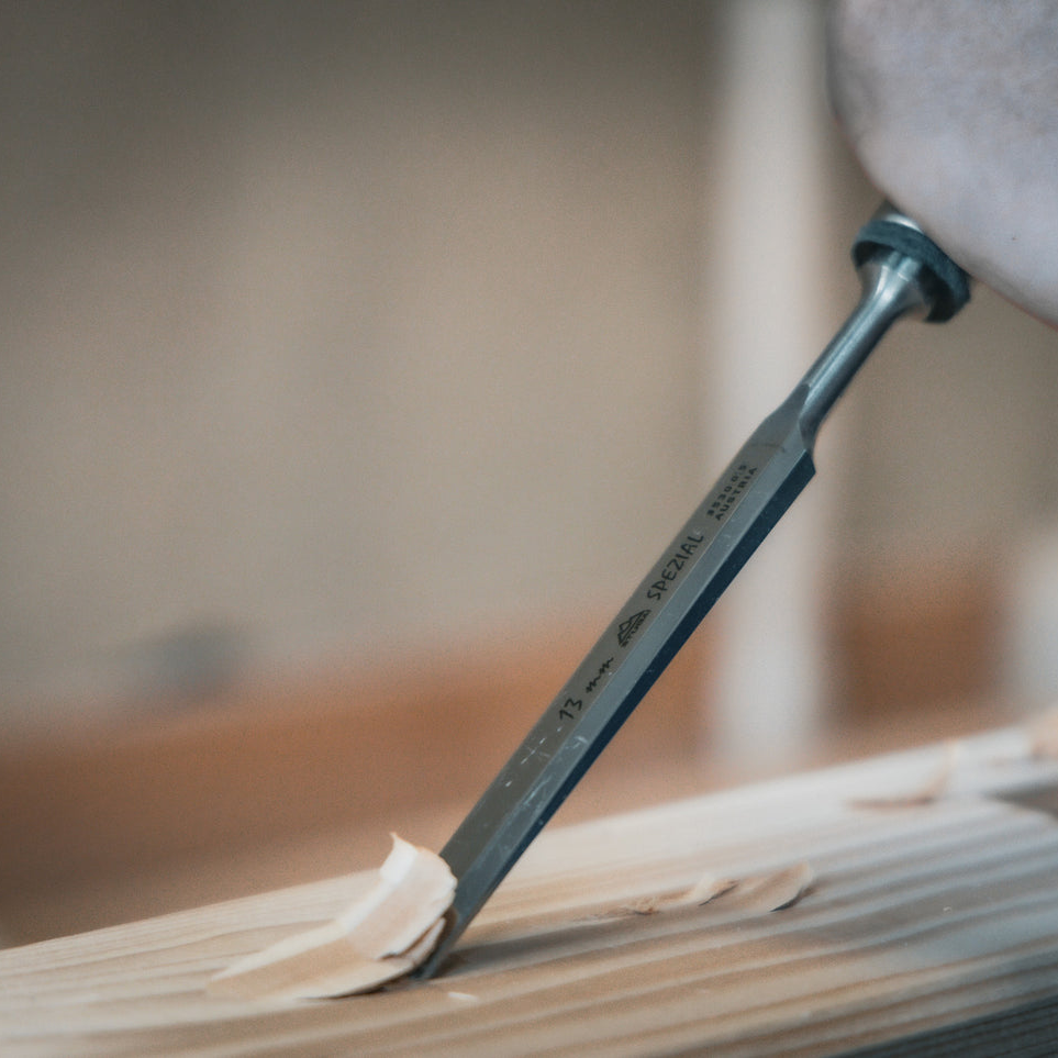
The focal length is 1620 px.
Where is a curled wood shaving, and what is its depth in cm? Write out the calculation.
Position in the image: (355, 936)
Opposite edges: (212, 993), (454, 882)
Size in the image = sqrt((454 - 212)^2 + (993 - 882)^2) = 266 px
Real size: about 4.2 cm
Depth = focal length * real size / size in the image = 1620 * 4.2 / 266 = 25.6 cm
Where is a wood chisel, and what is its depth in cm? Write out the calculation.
Position in the image: (691, 567)
Opposite edges: (419, 975), (926, 237)
Size in the image = sqrt((926 - 419)^2 + (975 - 237)^2) = 895 px
Real size: about 14.5 cm
Depth = focal length * real size / size in the image = 1620 * 14.5 / 895 = 26.2 cm
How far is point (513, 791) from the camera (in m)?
0.257
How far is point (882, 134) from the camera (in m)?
0.278
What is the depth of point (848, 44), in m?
0.282
